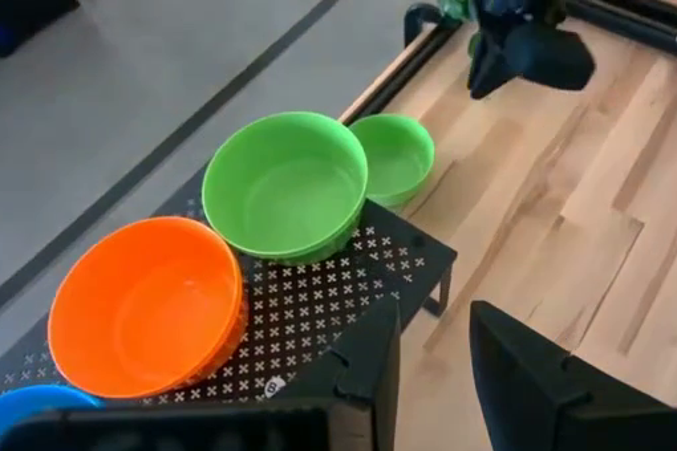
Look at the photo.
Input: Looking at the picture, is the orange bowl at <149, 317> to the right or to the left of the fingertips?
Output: left
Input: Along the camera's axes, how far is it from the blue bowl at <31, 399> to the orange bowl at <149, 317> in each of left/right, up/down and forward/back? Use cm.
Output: right by 3.3 centimetres / up by 3.7 centimetres / forward by 6.2 centimetres
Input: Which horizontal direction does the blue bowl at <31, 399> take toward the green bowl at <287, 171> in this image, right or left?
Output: right
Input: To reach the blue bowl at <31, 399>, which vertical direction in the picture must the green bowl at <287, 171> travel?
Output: down
